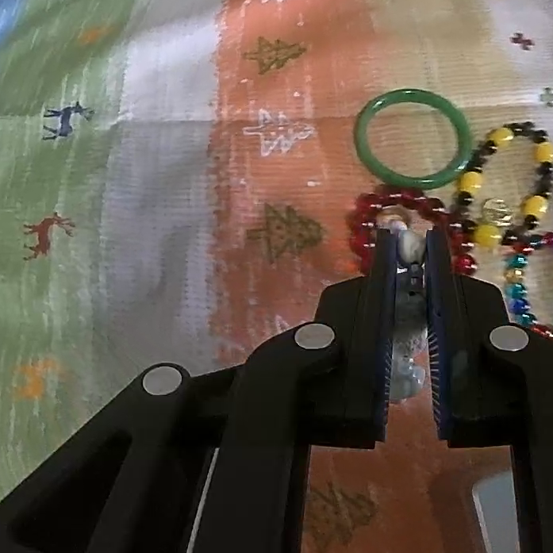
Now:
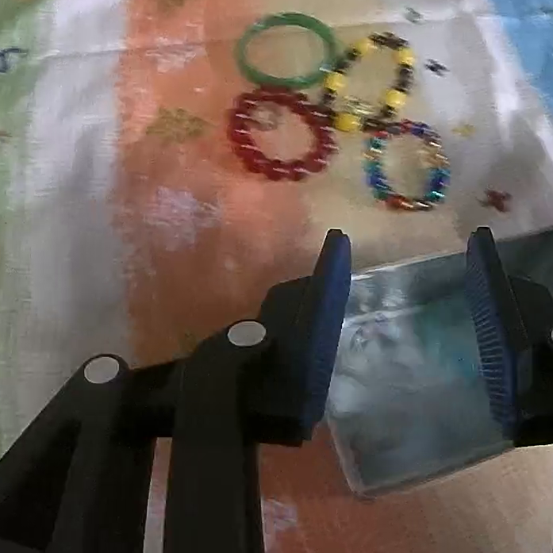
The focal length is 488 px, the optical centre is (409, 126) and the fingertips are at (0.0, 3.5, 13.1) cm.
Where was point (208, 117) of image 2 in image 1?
[325, 221]
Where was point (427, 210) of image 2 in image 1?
out of view
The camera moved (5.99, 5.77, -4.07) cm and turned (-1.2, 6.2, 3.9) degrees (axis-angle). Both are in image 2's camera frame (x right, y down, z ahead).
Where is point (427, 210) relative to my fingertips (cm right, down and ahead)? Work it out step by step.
Match in image 1: out of view, so can't triangulate
Depth: about 29.8 cm
Right of the camera = (x - centre x) * depth / focal length = (427 - 409) * 29.8 / 488 = 1.1 cm
Down from the camera = (y - centre y) * depth / focal length = (210 - 126) * 29.8 / 488 = 5.1 cm
Offset = (right, down, depth) - fingertips = (1.1, 5.1, 29.8) - (0.0, 3.5, 13.1) = (1.1, 1.6, 16.7) cm
Would closing now pinch that exact spot? no
